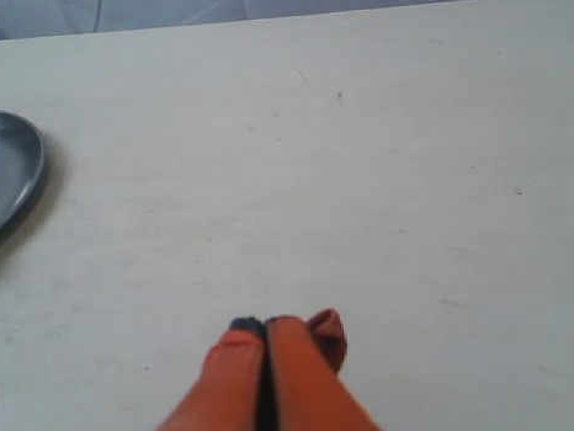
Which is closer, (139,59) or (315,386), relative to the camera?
(315,386)

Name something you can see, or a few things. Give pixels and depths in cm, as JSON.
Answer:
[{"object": "plate", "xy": [1, 152], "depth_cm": 51.5}]

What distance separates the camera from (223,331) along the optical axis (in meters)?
0.34

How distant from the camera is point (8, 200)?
46.1cm

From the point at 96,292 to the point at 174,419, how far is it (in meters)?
0.32

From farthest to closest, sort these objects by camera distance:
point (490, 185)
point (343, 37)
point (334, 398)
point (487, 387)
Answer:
point (343, 37)
point (490, 185)
point (487, 387)
point (334, 398)

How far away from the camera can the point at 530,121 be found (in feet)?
1.47

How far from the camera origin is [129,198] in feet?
1.47

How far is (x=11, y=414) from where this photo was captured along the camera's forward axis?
1.038ft

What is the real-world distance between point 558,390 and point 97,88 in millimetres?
487

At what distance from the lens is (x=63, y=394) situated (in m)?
0.32

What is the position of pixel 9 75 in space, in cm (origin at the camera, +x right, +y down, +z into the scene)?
(-30.3, -15.2, 65.5)

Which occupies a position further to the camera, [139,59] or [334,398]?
[139,59]

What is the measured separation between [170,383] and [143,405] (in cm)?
1.7

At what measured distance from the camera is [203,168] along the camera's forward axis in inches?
18.26

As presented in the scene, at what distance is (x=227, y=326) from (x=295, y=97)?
0.25m

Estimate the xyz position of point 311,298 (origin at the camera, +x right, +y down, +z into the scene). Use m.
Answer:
(0.014, 0.048, 0.349)

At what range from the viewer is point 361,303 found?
34.1cm
